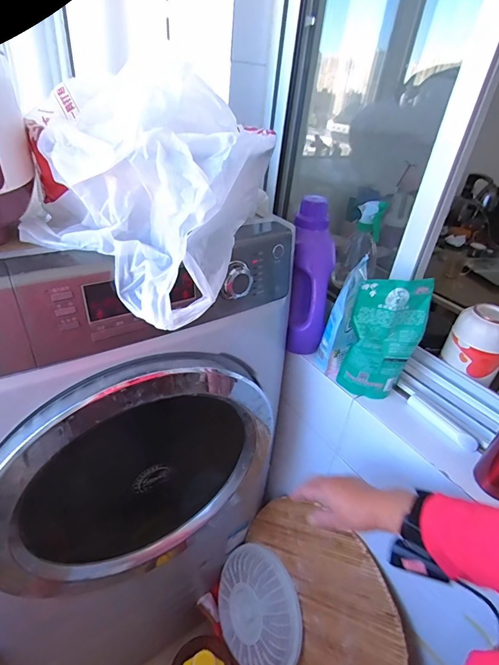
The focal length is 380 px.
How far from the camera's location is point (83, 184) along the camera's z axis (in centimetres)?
40.4

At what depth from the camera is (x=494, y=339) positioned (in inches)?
22.96

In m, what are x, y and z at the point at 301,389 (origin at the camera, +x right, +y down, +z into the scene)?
(0.104, 0.115, 0.754)

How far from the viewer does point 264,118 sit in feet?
2.504

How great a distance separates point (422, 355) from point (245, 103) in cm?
60.6

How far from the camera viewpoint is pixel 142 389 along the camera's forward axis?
48.8 cm

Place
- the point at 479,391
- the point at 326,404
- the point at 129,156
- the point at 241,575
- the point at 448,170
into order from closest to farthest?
the point at 129,156 → the point at 448,170 → the point at 479,391 → the point at 326,404 → the point at 241,575

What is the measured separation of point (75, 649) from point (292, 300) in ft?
3.486

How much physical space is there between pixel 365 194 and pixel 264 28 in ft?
3.444

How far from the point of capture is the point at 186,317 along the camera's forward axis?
449 millimetres

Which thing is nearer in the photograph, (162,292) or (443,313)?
(162,292)

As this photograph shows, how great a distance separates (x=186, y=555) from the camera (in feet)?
3.228

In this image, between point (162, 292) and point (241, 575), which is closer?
point (162, 292)

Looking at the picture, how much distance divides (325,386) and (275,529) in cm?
41.0

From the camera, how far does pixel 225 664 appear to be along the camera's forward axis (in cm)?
84.8

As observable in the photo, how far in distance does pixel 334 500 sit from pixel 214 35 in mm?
808

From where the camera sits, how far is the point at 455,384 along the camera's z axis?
0.633m

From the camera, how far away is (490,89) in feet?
1.607

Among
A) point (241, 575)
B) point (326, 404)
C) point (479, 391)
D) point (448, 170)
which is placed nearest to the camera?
point (448, 170)

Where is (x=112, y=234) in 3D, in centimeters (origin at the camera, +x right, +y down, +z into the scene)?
(-15.3, -11.0, 42.1)

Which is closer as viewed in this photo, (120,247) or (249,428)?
(120,247)

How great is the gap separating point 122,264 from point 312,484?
15.74 inches

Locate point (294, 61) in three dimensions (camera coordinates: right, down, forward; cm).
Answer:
(8.4, -50.0, 69.3)
